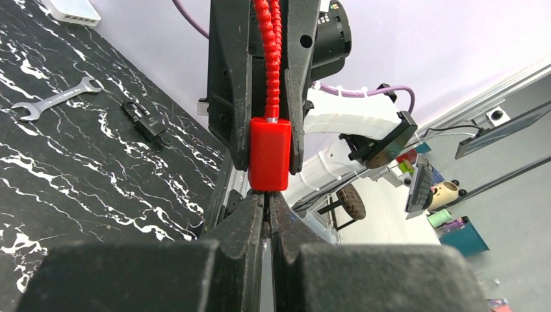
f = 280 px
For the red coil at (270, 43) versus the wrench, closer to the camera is the red coil.
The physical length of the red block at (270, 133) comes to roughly 3cm.
